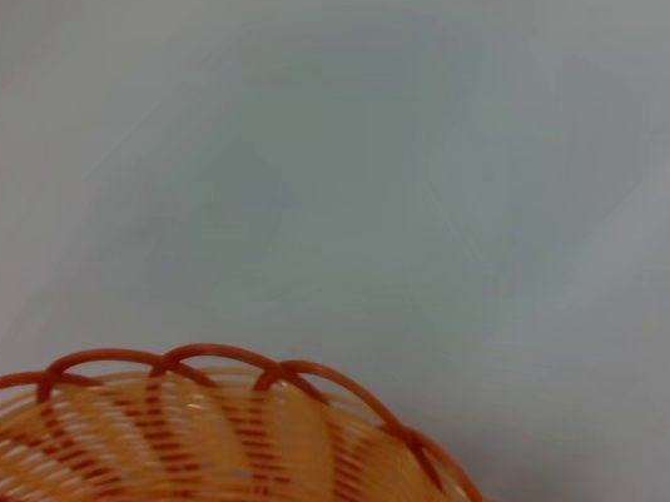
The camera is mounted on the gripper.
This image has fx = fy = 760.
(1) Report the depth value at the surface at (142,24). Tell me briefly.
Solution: 32.8 cm, roughly.
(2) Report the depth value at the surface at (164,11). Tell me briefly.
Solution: Close to 33.0 cm.
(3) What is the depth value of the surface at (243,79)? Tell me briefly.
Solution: 30.5 cm from the camera.
